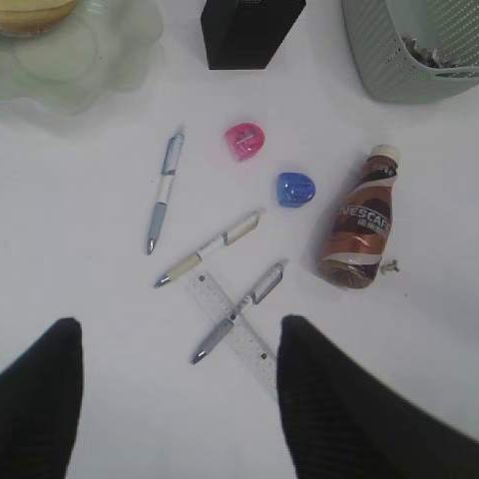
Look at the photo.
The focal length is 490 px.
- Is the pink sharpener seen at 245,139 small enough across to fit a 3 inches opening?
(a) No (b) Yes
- (b) Yes
